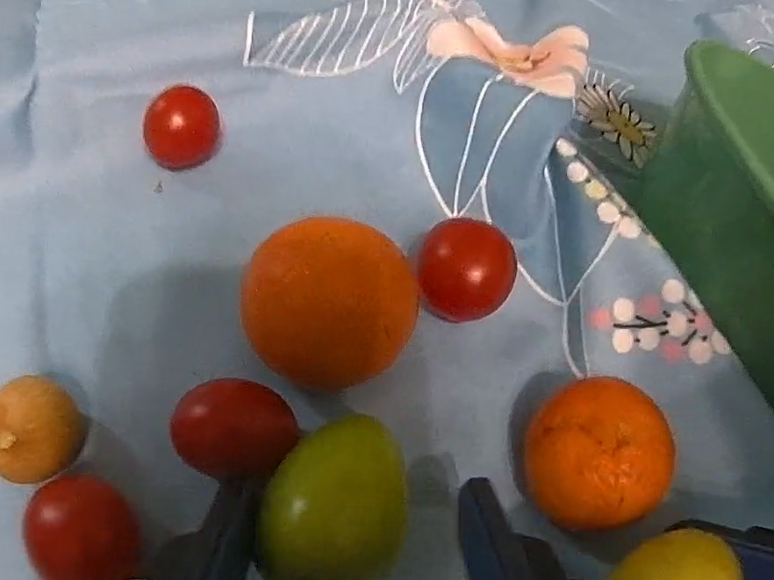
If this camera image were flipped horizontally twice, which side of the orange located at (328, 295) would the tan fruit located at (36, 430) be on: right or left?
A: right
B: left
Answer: B
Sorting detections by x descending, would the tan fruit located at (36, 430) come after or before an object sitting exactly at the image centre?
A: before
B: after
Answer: B
